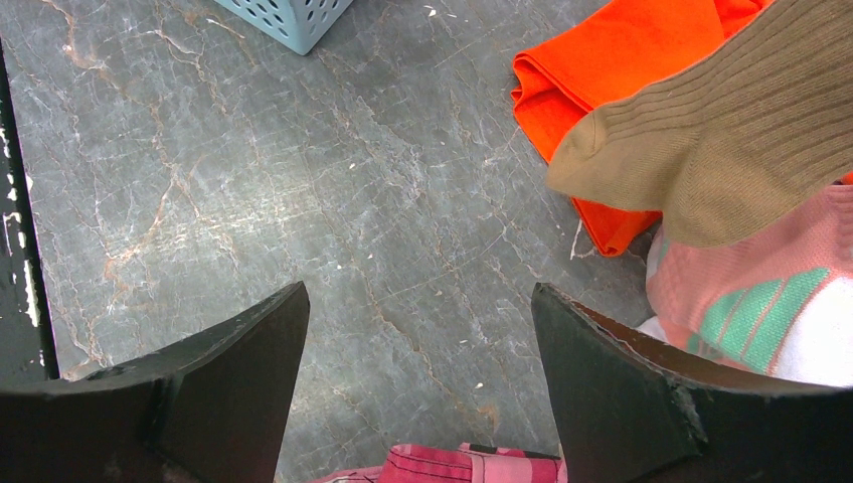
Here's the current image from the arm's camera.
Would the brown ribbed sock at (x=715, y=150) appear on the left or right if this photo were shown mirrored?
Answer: left
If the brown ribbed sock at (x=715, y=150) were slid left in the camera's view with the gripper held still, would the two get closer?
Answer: yes
